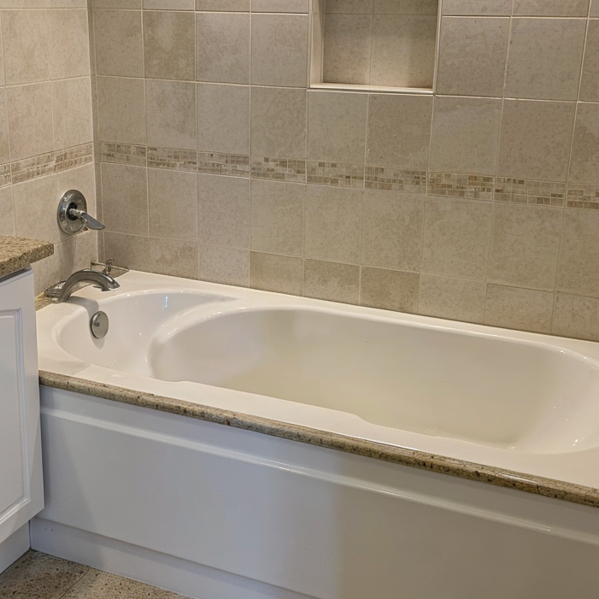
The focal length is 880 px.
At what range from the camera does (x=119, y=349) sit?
2.87m

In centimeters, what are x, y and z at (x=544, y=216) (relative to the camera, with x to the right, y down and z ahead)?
(73, -24, 264)

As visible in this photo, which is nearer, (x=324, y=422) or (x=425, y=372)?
(x=324, y=422)

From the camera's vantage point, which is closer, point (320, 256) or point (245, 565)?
point (245, 565)

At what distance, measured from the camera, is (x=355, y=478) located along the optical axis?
80.5 inches

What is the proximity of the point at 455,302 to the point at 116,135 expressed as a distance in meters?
1.31

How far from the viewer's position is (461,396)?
277 cm

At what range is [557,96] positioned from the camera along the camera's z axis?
2.53m

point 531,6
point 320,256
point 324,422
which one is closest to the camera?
point 324,422

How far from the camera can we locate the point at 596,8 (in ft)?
8.01

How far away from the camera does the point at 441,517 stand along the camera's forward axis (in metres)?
1.98

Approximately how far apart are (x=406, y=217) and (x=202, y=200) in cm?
73

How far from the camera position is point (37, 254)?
208 cm

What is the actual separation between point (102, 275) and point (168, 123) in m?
0.60

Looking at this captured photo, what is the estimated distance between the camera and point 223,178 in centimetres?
299

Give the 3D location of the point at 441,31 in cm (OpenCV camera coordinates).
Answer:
(41, -78, 259)

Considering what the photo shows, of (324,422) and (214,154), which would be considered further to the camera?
(214,154)

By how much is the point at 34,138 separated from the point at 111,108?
1.21ft

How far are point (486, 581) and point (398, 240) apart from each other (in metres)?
1.18

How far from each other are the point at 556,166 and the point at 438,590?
127 cm

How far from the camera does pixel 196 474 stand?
2.20 meters

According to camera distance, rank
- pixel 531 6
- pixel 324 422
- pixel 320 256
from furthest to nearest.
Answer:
pixel 320 256
pixel 531 6
pixel 324 422

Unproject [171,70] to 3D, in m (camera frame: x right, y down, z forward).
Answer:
(-0.43, -0.77, 2.95)
